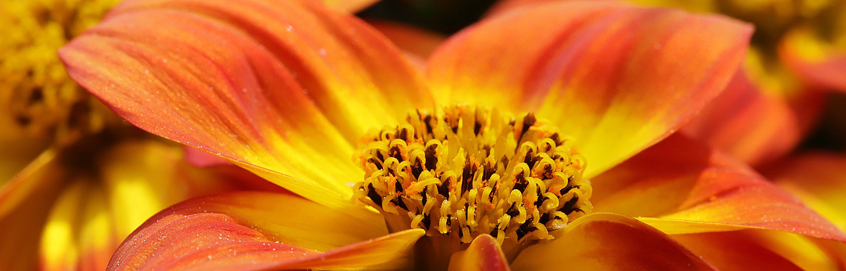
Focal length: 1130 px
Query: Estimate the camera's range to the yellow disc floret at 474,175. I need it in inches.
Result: It's roughly 2 inches from the lens.
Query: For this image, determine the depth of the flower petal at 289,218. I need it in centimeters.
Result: About 5 centimeters from the camera.
